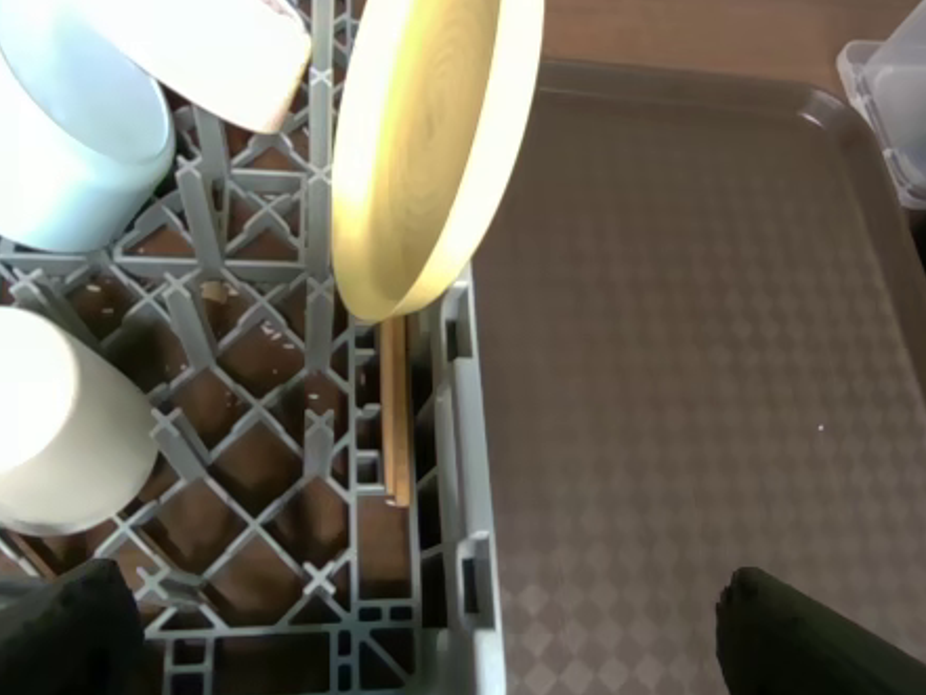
- How far should I advance the hand so its fingertips are level with the white cup at <17, 416>? I need it in inches. Roughly is fine.
- It's 5 in.
- lateral offset of the white cup at <17, 416> from the gripper fingers? I need it in inches. Roughly is fine.
- Best guess: 5 in to the left.
